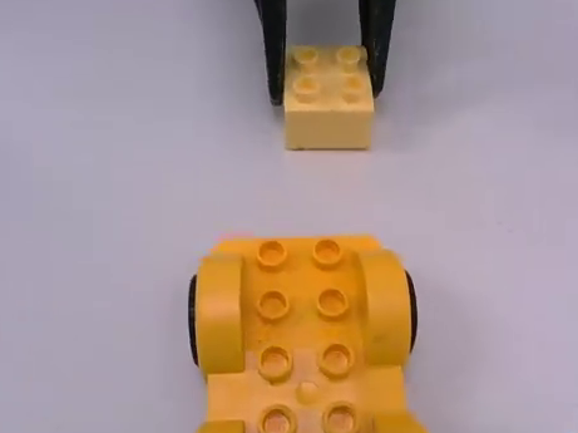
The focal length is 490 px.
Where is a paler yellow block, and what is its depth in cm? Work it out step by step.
Pixel: (329, 102)
Opposite edges: (328, 48), (328, 148)
Size in the image = 148 − 48 = 100 px
Real size ≈ 3.9 cm
Depth = focal length × real size / size in the image = 490 × 3.9 / 100 = 19.1 cm
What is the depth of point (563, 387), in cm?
15.2
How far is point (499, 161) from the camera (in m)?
0.193
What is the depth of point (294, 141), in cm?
18.5
